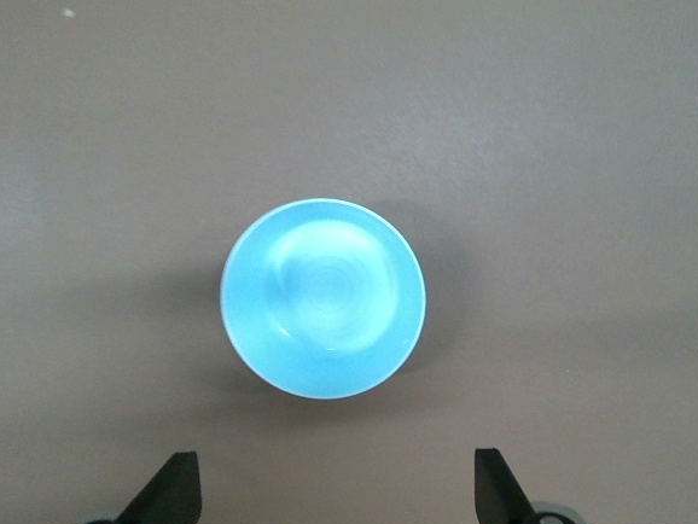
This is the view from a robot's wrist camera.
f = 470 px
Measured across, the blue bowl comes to 5.0 in.
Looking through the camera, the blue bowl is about 12.7 in away.
